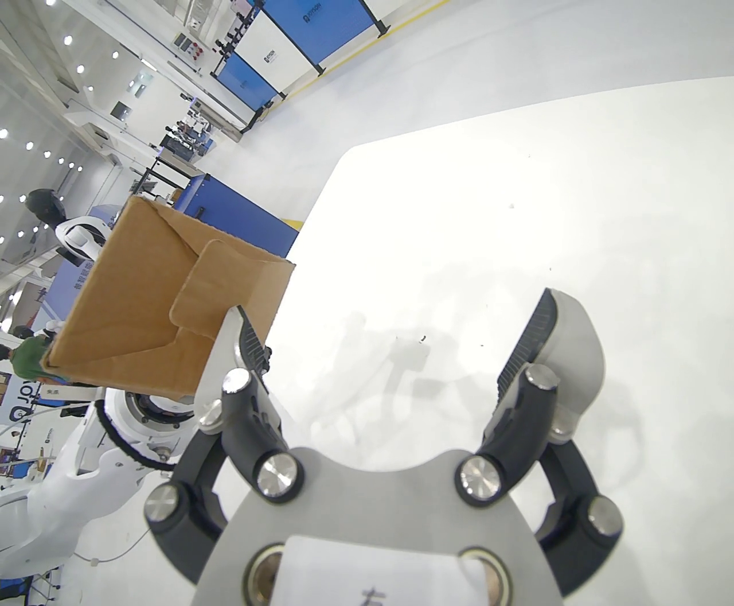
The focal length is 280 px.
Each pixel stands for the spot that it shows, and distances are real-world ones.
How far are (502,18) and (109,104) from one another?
6493 mm

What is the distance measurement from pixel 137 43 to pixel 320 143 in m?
4.181

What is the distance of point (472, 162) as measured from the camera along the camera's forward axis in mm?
434

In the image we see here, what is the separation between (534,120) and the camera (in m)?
0.393

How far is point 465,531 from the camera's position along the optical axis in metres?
0.049

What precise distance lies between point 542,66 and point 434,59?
1015mm

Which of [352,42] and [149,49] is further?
[149,49]

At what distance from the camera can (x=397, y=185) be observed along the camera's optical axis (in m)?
0.531

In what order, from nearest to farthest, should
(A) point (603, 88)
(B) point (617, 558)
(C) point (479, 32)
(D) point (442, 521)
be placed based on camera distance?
(D) point (442, 521) → (B) point (617, 558) → (A) point (603, 88) → (C) point (479, 32)

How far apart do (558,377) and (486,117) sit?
514 millimetres

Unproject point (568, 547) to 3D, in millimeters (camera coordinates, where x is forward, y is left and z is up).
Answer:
(58, -43, -57)

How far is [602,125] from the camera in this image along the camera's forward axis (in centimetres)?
32.4

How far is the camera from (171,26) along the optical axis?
4.066m

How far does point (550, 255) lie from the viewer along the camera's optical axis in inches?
11.95

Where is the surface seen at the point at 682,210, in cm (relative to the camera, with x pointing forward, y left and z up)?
(24.3, -28.4, 7.7)

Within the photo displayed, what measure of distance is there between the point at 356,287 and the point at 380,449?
0.250m

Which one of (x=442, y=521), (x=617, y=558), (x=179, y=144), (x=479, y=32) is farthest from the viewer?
(x=179, y=144)

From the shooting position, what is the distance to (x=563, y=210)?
314mm

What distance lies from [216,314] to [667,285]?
1.125 feet

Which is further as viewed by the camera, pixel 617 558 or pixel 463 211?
pixel 463 211

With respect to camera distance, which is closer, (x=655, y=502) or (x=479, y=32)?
(x=655, y=502)

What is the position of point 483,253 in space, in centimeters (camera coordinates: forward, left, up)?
(35.6, -14.0, 5.0)

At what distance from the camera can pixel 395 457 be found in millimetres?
319
